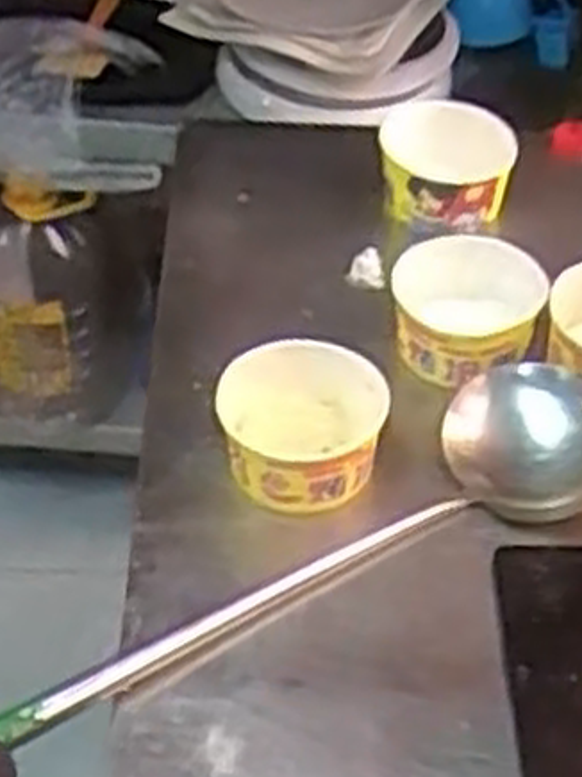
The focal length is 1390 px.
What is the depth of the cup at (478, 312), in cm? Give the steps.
Edge pixels: (389, 289), (549, 289)
Actual size ~ 11.2 cm
Size in pixels = 549 - 389 = 160 px
Distance = focal length * actual size / size in pixels = 1390 * 11.2 / 160 = 97.3 cm
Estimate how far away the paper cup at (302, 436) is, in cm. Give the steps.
Edge pixels: (214, 410), (390, 410)
Actual size ~ 11.2 cm
Size in pixels = 390 - 214 = 176 px
Distance = focal length * actual size / size in pixels = 1390 * 11.2 / 176 = 88.5 cm
